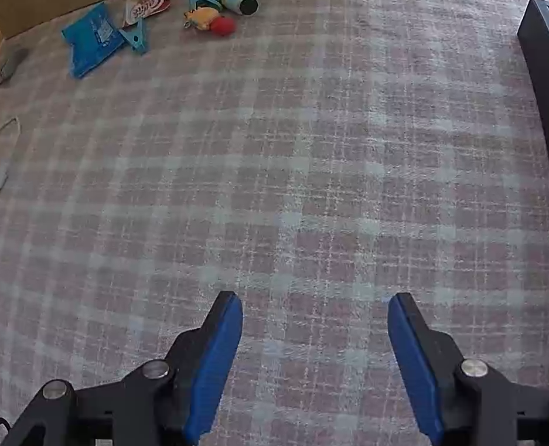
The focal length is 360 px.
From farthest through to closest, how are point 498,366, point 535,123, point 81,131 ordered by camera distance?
point 81,131
point 535,123
point 498,366

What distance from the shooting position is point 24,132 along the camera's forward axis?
31.5 cm

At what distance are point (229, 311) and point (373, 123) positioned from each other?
0.580ft

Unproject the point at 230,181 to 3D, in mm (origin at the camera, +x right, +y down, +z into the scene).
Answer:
(-30, -28, 240)

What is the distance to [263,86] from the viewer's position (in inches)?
10.27

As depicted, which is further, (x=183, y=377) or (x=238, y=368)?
(x=238, y=368)

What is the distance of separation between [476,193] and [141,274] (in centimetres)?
22.6

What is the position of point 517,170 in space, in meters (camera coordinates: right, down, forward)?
(0.162, -0.034, 0.201)

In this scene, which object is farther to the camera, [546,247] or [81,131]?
[81,131]

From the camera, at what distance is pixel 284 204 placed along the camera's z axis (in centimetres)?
22.7

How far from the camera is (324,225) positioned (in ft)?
0.714

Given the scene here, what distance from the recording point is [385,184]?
21.8 cm

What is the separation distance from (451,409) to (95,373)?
235 mm

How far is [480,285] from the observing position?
18.6 centimetres

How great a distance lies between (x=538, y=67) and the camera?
0.203 metres

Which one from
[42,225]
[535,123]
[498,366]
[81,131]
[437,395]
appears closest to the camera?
[437,395]

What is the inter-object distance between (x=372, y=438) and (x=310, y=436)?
35mm

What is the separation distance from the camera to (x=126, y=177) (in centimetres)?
26.0

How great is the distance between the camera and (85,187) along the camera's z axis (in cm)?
26.7

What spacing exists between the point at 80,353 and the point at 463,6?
1.414 feet

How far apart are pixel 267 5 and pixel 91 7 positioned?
264 millimetres

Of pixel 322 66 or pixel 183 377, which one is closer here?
pixel 183 377

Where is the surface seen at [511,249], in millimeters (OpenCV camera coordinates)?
(145, 18, 187)
